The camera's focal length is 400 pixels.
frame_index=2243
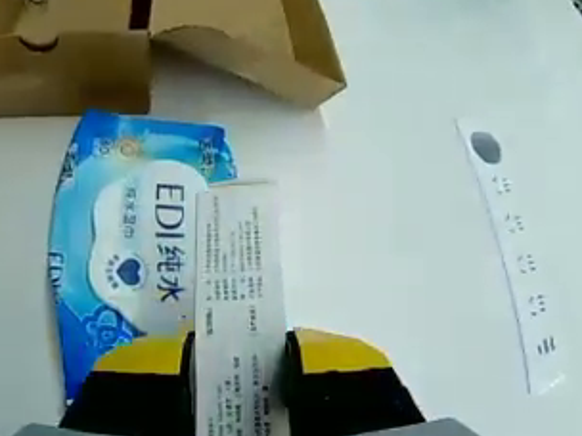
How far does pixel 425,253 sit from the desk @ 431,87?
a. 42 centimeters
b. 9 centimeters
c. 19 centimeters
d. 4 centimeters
c
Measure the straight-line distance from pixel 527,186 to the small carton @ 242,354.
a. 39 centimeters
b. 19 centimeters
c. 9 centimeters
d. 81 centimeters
a
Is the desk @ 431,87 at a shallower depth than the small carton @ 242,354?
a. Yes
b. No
b
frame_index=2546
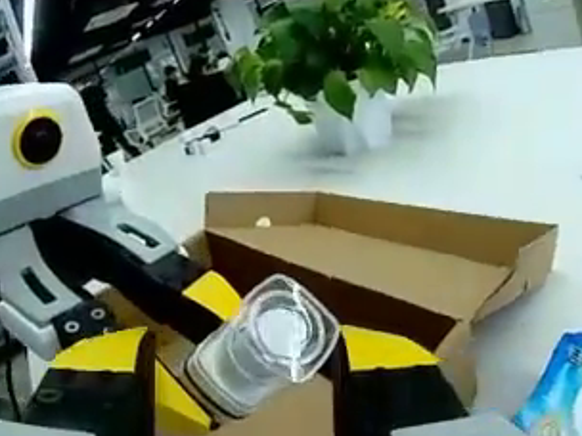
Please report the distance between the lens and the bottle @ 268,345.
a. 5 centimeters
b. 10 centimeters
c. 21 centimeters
b
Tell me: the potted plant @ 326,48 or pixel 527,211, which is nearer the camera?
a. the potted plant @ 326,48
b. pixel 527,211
b
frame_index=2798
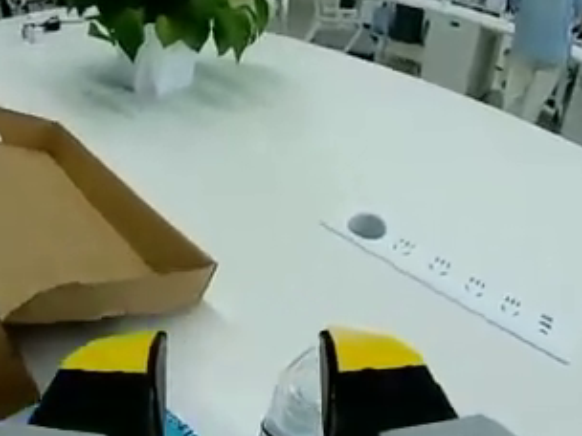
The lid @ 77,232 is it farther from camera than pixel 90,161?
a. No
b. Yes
a
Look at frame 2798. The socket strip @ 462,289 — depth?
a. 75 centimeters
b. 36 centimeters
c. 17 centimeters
b
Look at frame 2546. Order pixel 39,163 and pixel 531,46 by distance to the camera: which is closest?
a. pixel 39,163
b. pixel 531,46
a
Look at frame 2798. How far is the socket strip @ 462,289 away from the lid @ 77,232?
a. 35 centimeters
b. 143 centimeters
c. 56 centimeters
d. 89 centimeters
a
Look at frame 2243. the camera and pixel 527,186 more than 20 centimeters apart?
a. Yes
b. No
a
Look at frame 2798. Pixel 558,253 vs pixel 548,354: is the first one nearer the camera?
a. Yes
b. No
b
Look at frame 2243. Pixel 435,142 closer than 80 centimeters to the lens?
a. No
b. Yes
b
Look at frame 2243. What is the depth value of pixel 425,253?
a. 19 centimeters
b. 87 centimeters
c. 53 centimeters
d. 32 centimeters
d
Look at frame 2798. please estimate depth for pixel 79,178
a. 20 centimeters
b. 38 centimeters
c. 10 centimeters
b
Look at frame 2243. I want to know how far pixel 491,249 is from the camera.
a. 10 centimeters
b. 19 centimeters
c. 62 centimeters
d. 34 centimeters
d
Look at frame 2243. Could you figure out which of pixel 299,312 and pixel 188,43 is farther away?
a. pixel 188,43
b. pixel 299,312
b
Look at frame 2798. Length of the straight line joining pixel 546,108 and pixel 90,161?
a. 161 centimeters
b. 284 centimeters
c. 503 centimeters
b
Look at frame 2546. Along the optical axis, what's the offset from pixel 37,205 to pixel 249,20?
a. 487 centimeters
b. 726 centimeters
a
